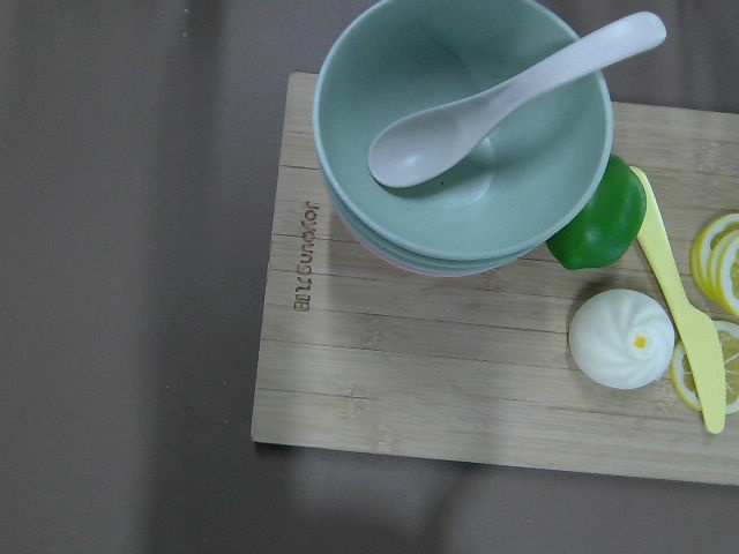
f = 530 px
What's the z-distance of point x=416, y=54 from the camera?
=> 0.272 m
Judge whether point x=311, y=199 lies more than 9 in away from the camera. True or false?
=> true
